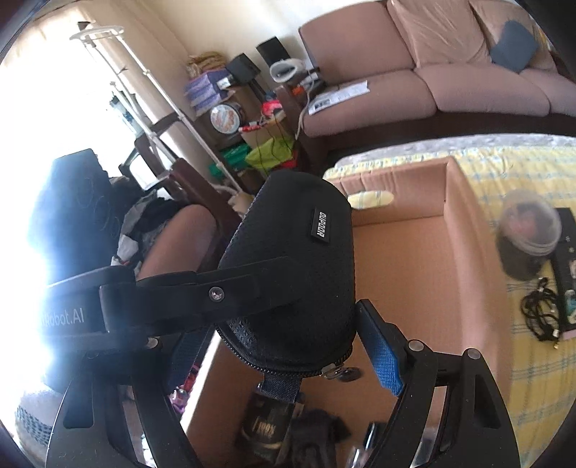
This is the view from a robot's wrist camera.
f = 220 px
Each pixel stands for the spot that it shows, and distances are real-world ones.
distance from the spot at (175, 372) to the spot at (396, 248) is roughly 25.4 centimetres
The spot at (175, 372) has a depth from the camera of 6.6 centimetres.
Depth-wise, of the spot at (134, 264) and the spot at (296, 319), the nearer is the spot at (296, 319).
